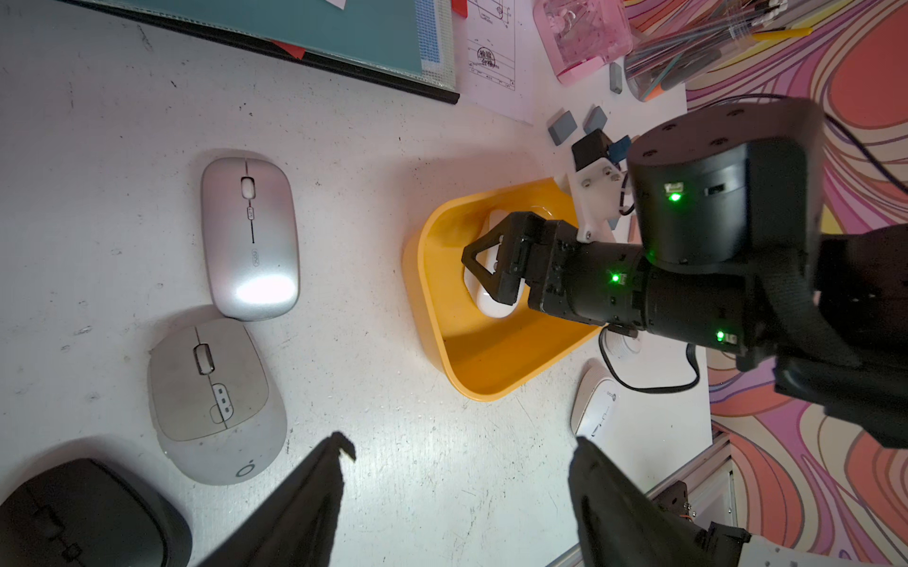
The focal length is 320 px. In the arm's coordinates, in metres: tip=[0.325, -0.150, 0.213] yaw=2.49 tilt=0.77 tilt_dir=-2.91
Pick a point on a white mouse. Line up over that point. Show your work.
White mouse: pixel (219, 416)
Going straight down, the gripper lands at: (330, 364)
Offset right in the picture ≈ -0.071 m
Offset up in the picture ≈ -0.019 m
Picture right, in the arm's axes = (cos(yaw), sin(yaw)) = (cos(2.49), sin(2.49)) = (-0.795, 0.606)
Picture up, in the arm's axes = (-sin(yaw), cos(yaw)) = (-0.606, -0.795)
Move = offset right · picture right + offset up · picture up = -0.071 · (-0.795, 0.606) + (-0.019) · (-0.606, -0.795) = (0.068, -0.028) m
Target = tip + move = (0.325, -0.150) + (0.068, -0.028) = (0.393, -0.178) m
Distance to move = √(0.068² + (-0.028)²) = 0.074 m
Lined up to begin with (within 0.02 m)? 0.074 ≥ 0.02, so no
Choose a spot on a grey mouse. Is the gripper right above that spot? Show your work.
Grey mouse: pixel (250, 241)
Going straight down, the gripper lands at: (330, 364)
Offset right in the picture ≈ -0.060 m
Offset up in the picture ≈ 0.088 m
Picture right, in the arm's axes = (cos(yaw), sin(yaw)) = (cos(2.49), sin(2.49)) = (-0.795, 0.606)
Picture up, in the arm's axes = (-sin(yaw), cos(yaw)) = (-0.606, -0.795)
Move = offset right · picture right + offset up · picture up = -0.060 · (-0.795, 0.606) + 0.088 · (-0.606, -0.795) = (-0.006, -0.106) m
Target = tip + move = (0.325, -0.150) + (-0.006, -0.106) = (0.319, -0.256) m
Distance to move = √((-0.006)² + (-0.106)²) = 0.106 m
Lined up (within 0.02 m)? 0.106 ≥ 0.02, so no
